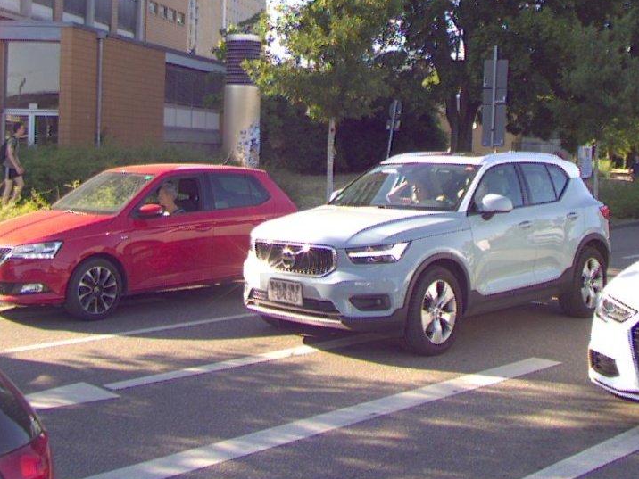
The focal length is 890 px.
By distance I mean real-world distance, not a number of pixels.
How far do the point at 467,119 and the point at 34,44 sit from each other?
60.4ft

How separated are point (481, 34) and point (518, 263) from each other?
25.4 meters

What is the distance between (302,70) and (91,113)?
14417mm

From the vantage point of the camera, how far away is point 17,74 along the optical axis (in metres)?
27.9

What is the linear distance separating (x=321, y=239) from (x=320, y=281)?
0.32m

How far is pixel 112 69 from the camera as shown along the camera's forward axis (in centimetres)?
2865

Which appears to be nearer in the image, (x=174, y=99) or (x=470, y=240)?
(x=470, y=240)

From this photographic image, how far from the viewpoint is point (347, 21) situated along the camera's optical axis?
1431 cm

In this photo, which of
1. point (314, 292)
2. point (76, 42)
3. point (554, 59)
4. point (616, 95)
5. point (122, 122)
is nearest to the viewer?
point (314, 292)

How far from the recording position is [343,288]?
696 cm

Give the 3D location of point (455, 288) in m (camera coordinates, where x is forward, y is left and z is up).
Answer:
(7.43, -1.10, -0.38)

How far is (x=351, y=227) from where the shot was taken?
7106 millimetres

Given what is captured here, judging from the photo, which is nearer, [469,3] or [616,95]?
[616,95]

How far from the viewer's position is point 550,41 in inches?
1317

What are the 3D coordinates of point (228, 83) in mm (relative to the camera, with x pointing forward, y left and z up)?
(22226, 2327, 3818)

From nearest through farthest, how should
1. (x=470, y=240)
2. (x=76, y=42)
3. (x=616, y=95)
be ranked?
(x=470, y=240) < (x=616, y=95) < (x=76, y=42)

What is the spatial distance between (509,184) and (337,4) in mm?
7774

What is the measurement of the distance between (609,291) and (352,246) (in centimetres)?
198

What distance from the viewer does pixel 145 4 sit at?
57.7m

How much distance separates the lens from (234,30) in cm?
2195

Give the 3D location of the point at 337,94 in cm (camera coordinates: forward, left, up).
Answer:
(1549, -31, 246)

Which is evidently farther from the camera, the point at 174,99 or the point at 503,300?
the point at 174,99

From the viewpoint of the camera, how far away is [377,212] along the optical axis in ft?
24.3
